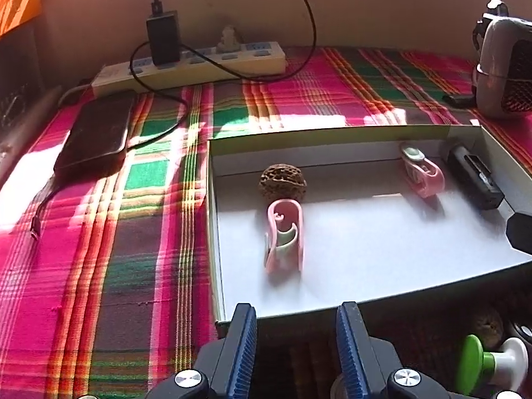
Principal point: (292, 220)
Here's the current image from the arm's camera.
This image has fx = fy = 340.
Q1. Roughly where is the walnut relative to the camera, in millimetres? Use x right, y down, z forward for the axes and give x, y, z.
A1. -9, -30, 222

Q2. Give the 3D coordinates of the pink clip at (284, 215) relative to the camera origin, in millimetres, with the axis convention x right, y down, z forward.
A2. -7, -7, 221

